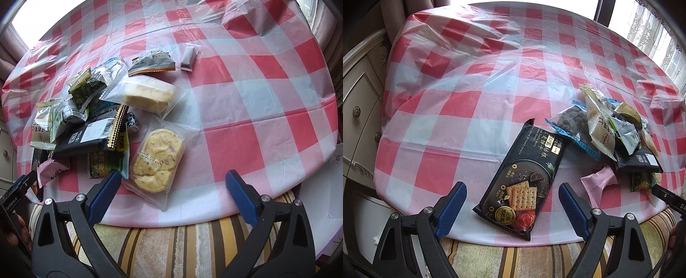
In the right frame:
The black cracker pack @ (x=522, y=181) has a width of 6 cm.
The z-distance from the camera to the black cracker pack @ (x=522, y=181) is 13 cm.
